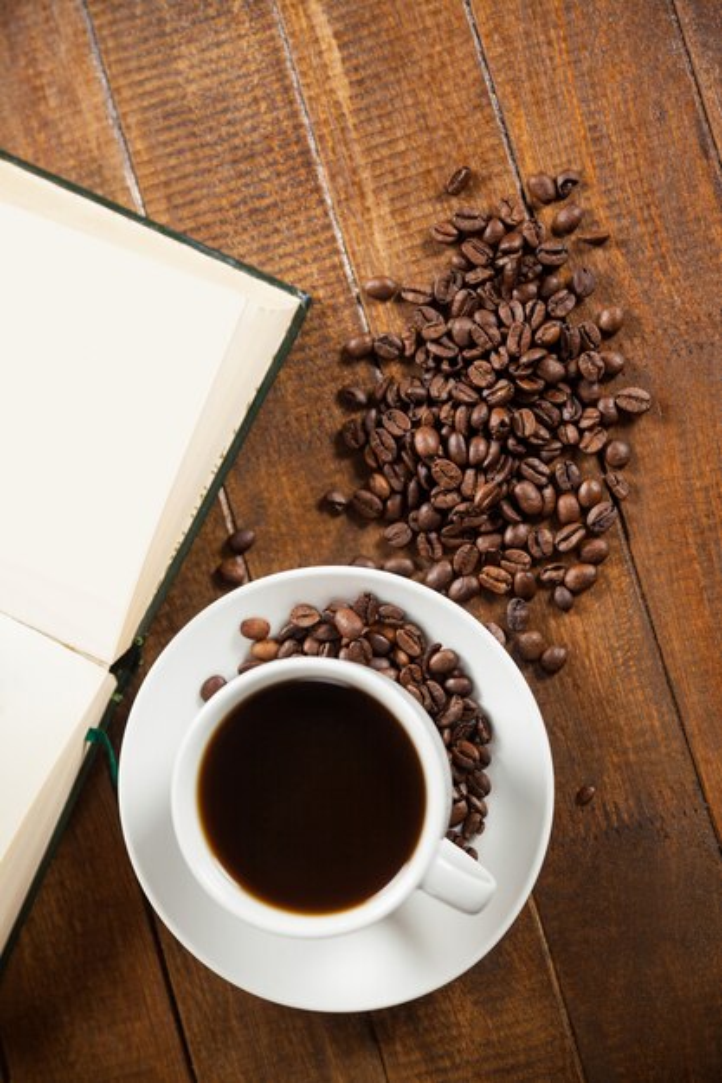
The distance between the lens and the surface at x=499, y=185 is 23.7 inches.
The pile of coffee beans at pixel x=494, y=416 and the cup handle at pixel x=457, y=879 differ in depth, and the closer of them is the cup handle.
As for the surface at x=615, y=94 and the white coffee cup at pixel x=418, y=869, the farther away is the surface at x=615, y=94.
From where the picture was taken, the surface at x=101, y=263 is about 20.9 inches away.
